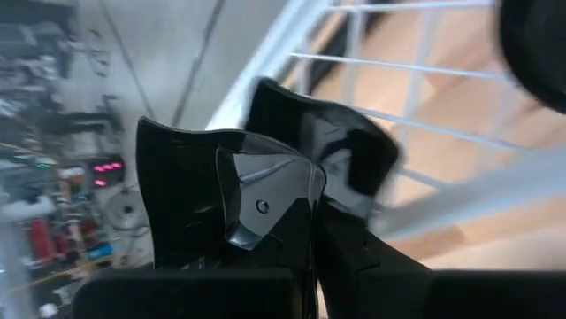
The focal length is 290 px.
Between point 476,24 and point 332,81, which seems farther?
point 332,81

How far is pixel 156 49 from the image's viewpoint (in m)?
2.434

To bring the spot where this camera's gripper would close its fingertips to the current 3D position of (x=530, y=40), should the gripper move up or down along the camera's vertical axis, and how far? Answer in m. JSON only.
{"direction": "up", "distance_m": 0.053}

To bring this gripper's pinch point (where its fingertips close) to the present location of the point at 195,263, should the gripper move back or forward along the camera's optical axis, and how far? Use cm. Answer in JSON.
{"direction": "forward", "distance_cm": 2.6}

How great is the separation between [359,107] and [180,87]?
7.259 feet

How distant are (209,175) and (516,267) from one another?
0.262 meters

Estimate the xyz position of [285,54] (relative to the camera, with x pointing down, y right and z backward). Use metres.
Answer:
(-0.065, 0.000, -0.176)

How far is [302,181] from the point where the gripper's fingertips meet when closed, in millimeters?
14

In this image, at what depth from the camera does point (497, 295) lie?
0.037 meters

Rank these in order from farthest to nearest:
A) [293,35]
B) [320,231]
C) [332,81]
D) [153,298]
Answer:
[332,81] → [293,35] → [320,231] → [153,298]

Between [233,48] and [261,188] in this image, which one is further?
[233,48]

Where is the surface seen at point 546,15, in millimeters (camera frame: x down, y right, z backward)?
(-39, 70, -78)

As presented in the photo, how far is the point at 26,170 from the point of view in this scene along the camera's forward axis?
332.5 cm

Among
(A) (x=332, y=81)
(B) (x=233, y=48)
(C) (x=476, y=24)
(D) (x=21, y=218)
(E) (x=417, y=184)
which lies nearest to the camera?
(C) (x=476, y=24)

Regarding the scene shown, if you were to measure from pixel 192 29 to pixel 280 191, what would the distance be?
7.048ft

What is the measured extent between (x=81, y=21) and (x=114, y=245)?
2.833 metres

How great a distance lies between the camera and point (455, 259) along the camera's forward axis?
27.4cm

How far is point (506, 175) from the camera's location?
0.348 ft

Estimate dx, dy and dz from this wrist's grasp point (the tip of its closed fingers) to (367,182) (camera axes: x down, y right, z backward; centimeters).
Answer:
(-1.0, 2.3, -0.7)

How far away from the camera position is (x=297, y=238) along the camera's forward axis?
0.074 m

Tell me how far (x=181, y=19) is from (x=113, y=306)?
2362mm

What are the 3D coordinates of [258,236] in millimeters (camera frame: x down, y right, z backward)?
(33, -12, -128)

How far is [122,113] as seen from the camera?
3.435 m

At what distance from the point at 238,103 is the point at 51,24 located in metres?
4.651

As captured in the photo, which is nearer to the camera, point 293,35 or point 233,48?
point 293,35

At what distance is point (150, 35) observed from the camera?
2.456 metres

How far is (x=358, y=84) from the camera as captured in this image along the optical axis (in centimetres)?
30.9
